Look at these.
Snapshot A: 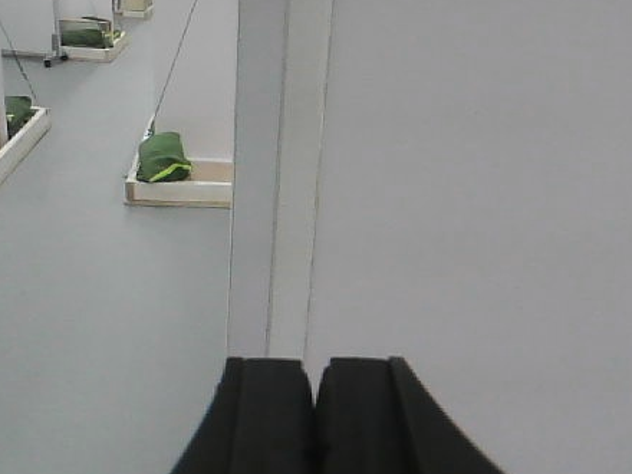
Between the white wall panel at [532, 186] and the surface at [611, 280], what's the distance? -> About 114 mm
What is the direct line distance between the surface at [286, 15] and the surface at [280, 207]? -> About 140 mm
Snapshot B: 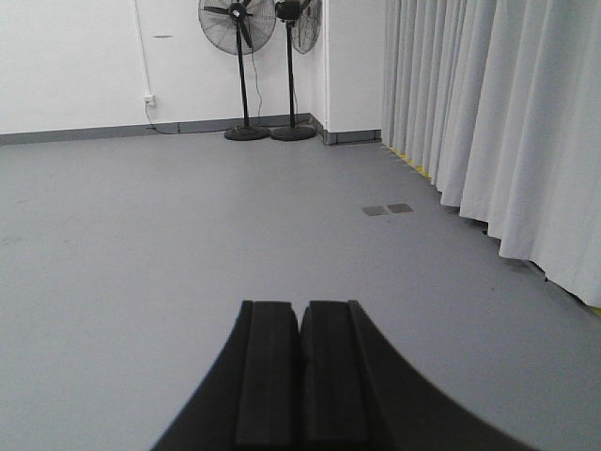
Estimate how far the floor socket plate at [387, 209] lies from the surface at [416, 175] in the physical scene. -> About 583 mm
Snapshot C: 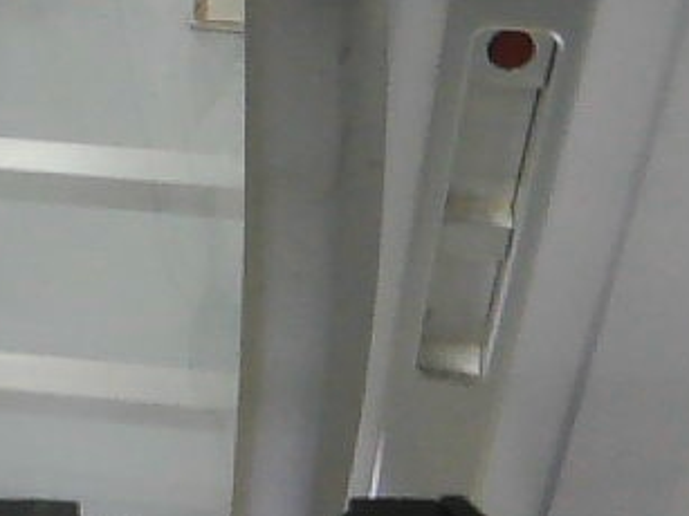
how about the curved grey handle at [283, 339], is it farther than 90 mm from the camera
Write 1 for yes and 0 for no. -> 1
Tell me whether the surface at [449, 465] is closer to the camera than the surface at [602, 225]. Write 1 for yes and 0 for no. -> 0
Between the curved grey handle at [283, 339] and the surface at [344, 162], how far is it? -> About 40 mm
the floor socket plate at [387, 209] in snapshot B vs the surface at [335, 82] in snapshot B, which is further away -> The surface at [335, 82] in snapshot B
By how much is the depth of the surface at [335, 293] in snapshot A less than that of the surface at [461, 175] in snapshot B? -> 1685 mm
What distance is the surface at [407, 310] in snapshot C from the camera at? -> About 280 mm
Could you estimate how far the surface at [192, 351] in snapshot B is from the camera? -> About 1486 mm
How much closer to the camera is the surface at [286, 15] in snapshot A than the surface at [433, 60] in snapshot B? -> 2146 mm
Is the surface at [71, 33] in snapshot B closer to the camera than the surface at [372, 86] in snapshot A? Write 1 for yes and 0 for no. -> 0
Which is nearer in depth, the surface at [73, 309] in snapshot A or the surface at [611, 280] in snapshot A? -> The surface at [611, 280] in snapshot A
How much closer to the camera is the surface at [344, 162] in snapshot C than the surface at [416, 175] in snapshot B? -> 2717 mm
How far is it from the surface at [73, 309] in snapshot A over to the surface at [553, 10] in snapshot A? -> About 1772 mm
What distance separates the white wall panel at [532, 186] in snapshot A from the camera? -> About 555 mm
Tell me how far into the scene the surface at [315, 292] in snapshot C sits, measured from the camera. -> About 211 mm
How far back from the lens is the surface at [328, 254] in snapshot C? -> About 207 mm
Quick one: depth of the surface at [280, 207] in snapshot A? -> About 532 mm
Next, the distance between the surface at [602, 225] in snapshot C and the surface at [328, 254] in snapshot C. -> About 83 mm
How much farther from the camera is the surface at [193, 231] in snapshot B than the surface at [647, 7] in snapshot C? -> 2068 mm
